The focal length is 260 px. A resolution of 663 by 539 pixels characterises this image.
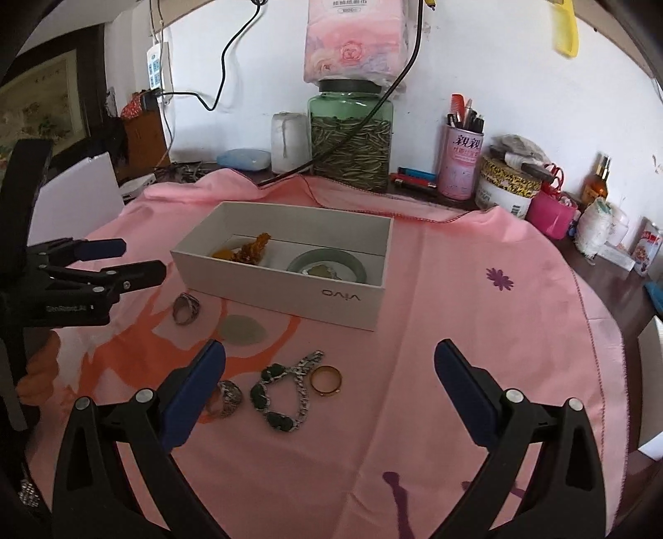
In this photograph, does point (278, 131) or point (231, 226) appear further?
point (278, 131)

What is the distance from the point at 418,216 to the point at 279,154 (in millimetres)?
276

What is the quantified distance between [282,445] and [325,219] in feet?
0.646

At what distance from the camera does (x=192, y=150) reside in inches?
22.18

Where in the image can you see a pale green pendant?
(322, 272)

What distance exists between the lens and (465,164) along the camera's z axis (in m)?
0.322

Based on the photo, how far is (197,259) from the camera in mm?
191

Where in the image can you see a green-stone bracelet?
[286,394]

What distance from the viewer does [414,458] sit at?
11.4 centimetres

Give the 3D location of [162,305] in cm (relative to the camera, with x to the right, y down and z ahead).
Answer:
(-16.1, 3.3, 20.6)

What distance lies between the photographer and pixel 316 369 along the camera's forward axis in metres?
0.163

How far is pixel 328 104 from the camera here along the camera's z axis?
0.928 feet

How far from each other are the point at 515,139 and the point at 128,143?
260.0 cm

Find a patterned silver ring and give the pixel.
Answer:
(229,398)

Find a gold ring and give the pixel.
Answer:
(326, 380)

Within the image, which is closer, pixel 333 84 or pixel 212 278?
pixel 212 278

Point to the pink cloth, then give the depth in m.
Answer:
[456, 315], 0.195 m

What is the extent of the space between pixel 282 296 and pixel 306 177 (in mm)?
210

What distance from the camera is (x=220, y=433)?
0.127m

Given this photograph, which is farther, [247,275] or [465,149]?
[465,149]

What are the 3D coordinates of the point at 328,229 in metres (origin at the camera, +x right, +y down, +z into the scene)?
(-0.001, -0.041, 0.251)

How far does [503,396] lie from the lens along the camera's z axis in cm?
6.0

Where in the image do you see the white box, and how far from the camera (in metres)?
(290, 286), 0.180 metres
